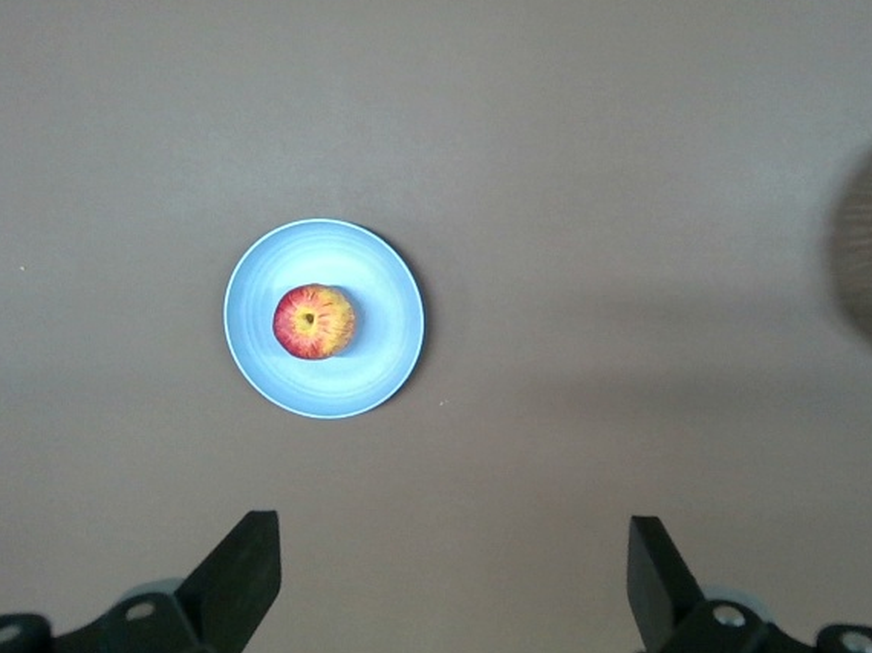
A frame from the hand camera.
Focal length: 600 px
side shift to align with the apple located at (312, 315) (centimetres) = left by 15.6
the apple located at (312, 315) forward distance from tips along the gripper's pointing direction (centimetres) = 38.7
